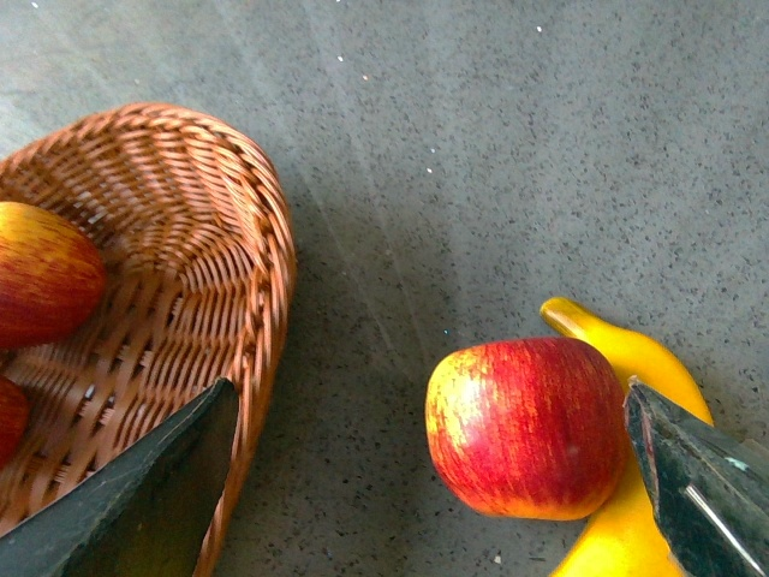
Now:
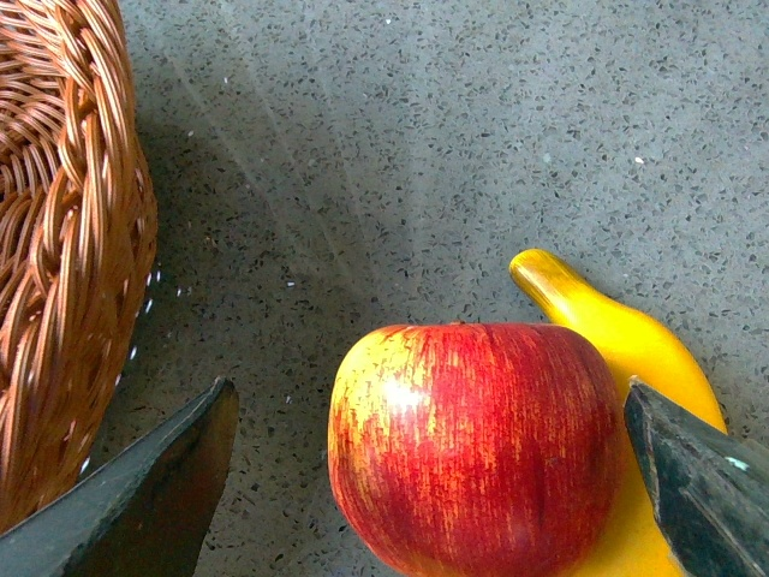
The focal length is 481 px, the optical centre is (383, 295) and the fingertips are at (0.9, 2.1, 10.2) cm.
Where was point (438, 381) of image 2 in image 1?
[496, 369]
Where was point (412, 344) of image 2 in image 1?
[478, 352]
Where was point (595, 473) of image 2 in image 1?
[601, 419]
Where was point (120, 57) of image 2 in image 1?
[282, 198]
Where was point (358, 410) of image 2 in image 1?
[448, 396]
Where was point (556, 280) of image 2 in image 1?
[574, 317]
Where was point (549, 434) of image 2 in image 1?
[567, 394]
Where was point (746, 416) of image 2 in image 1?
[737, 407]
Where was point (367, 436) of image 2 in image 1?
[456, 410]
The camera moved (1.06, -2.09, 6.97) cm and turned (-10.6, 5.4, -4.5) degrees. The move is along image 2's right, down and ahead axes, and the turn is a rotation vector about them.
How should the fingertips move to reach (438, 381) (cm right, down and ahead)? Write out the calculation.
Same point in image 1: (496, 369)
Lens distortion: small
Corrected for the turn = (496, 369) rotated by (10.6, -5.4, 4.5) degrees = (445, 286)
Parallax in y = 286 - 381 = -95 px
Pixels from centre = 286 - 295 = -9 px
Depth = (focal length · move down - pixels from centre · move ahead) / parallax = (481 · (-2.09) - (-9) · 6.97) / (-95) = (-1005.29 - (-62.73)) / (-95) = -942.56 / (-95) = 9.9 cm
Right of the camera = (x - centre x) · depth / focal length = (438 - 383) · 9.9 / 481 = 1.1 cm
Down from the camera = (y - centre y) · depth / focal length = (381 - 295) · 9.9 / 481 = 1.8 cm
From the fingertips = (right, down, depth) - fingertips = (1.1, 1.8, 9.9) - (0.9, 2.1, 10.2) = (0.2, -0.3, -0.3) cm
Is that point where the fingertips would close? yes
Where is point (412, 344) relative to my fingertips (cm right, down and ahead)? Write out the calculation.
Same point in image 1: (478, 352)
Lens distortion: small
Corrected for the turn = (478, 352) rotated by (10.6, -5.4, 4.5) degrees = (430, 268)
Parallax in y = 268 - 344 = -76 px
Pixels from centre = 268 - 295 = -27 px
Depth = (focal length · move down - pixels from centre · move ahead) / parallax = (481 · (-2.09) - (-27) · 6.97) / (-76) = (-1005.29 - (-188.19)) / (-76) = -817.1 / (-76) = 10.8 cm
Right of the camera = (x - centre x) · depth / focal length = (412 - 383) · 10.8 / 481 = 0.7 cm
Down from the camera = (y - centre y) · depth / focal length = (344 - 295) · 10.8 / 481 = 1.1 cm
From the fingertips = (right, down, depth) - fingertips = (0.7, 1.1, 10.8) - (0.9, 2.1, 10.2) = (-0.2, -1.0, 0.6) cm
Is that point where the fingertips would close? maybe
